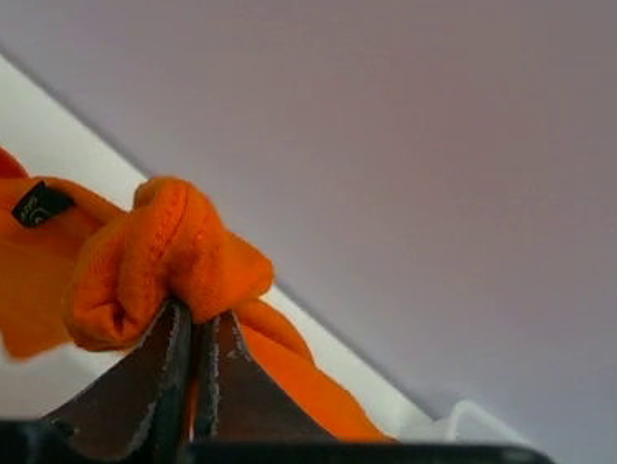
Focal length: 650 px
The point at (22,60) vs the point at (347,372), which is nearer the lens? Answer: The point at (22,60)
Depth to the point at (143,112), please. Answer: 586 millimeters
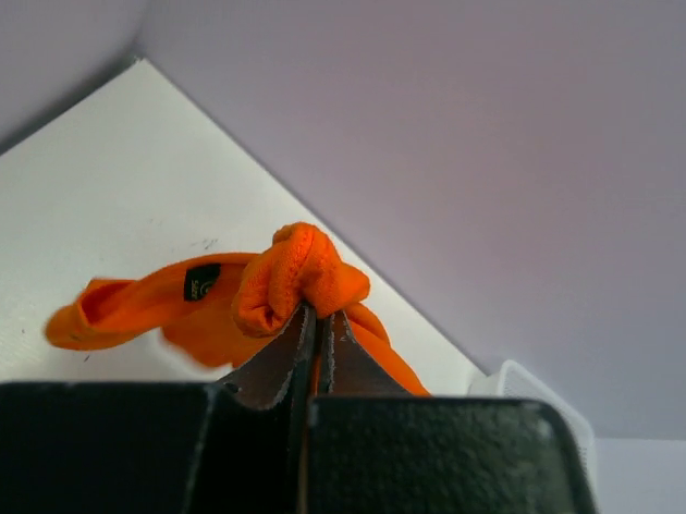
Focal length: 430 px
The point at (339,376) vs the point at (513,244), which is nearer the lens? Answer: The point at (339,376)
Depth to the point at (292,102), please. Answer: 600 millimeters
